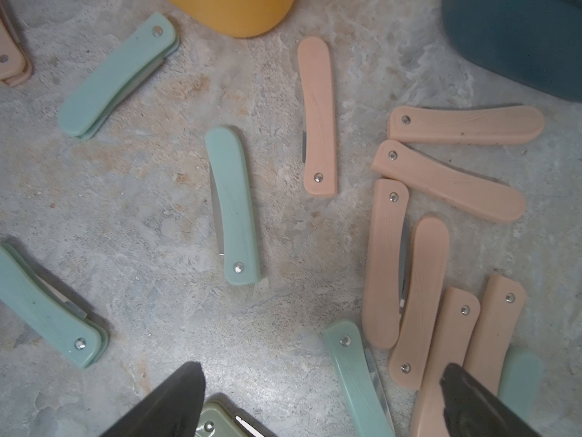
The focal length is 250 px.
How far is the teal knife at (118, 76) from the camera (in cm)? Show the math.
Physical size ≈ 10.1 cm
Opposite edges: (65, 132), (170, 23)
Apparent size = √((170 - 65)² + (132 - 23)²) = 151 px
Depth = focal length · physical size / apparent size = 250 · 10.1 / 151 = 16.7 cm
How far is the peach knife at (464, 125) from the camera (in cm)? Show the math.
Physical size ≈ 10.1 cm
Opposite edges: (388, 125), (544, 125)
Apparent size = 544 - 388 = 156 px
Depth = focal length · physical size / apparent size = 250 · 10.1 / 156 = 16.2 cm
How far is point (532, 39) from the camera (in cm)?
13.7
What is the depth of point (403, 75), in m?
0.176
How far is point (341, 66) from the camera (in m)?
0.177
